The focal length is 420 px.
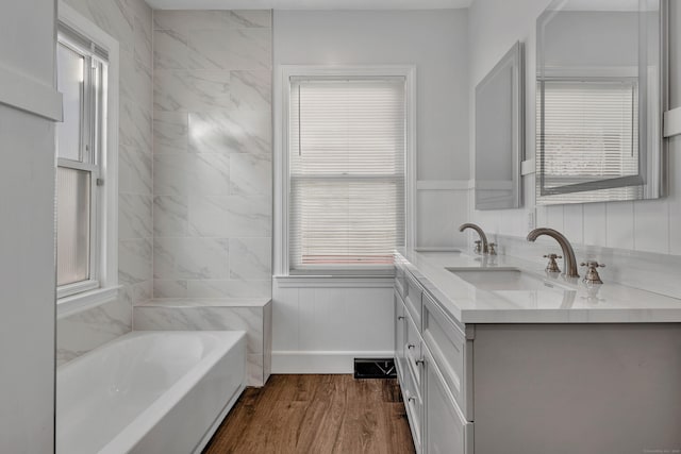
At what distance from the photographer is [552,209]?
1.76m

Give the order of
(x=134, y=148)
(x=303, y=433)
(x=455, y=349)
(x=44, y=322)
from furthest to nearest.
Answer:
(x=134, y=148)
(x=303, y=433)
(x=455, y=349)
(x=44, y=322)

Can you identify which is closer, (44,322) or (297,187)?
(44,322)

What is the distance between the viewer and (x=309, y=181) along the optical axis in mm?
3037

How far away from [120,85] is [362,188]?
5.59 ft

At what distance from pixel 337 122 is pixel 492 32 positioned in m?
1.14

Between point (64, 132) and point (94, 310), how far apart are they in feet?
3.29

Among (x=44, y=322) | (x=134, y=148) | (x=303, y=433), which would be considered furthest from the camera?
(x=134, y=148)

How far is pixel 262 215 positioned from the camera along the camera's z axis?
3004 millimetres

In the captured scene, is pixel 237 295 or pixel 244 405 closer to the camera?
pixel 244 405

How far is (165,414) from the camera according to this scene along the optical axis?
5.23 ft

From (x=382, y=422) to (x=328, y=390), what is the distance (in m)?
0.52

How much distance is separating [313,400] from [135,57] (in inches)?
98.2

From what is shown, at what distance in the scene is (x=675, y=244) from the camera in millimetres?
1100

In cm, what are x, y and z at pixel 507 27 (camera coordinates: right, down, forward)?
(89, -107, 225)

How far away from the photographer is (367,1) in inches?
112

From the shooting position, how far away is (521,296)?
3.68 feet

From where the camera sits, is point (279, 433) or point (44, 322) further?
point (279, 433)

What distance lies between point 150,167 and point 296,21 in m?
1.47

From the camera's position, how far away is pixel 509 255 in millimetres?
2225

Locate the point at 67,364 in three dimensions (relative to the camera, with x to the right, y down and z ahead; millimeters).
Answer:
(-1398, 703, 2145)

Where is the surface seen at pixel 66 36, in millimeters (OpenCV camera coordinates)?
(-1429, -993, 2184)

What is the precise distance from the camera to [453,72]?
9.77 ft
